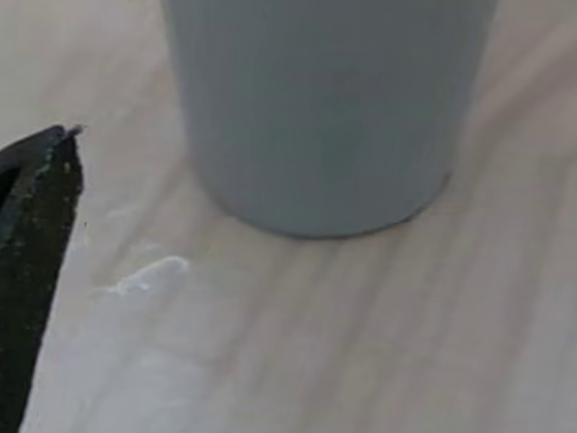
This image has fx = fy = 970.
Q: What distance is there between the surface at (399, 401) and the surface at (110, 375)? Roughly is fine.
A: approximately 2 in
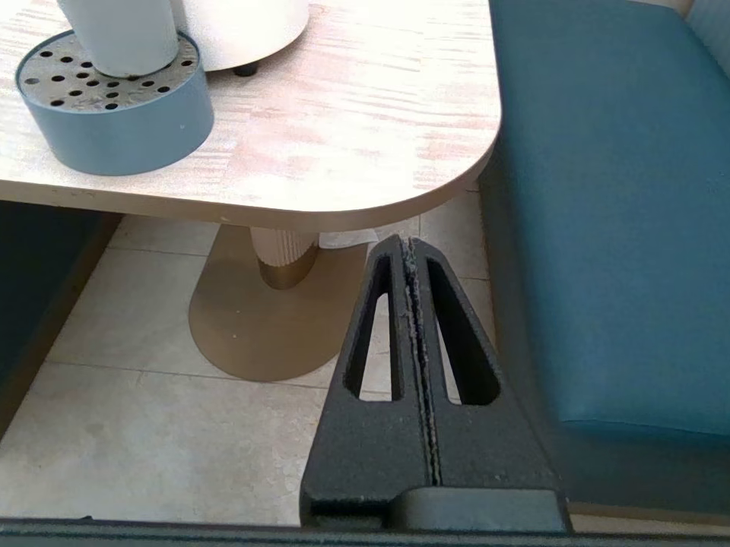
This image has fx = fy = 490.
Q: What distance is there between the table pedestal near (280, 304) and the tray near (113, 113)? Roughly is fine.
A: approximately 34 in
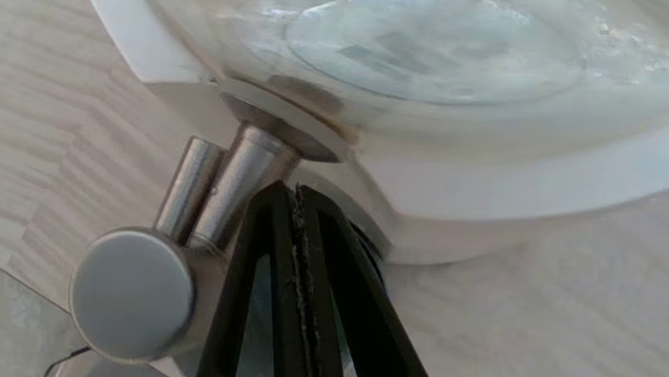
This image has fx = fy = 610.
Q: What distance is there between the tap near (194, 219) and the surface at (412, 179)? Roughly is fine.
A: approximately 2 in
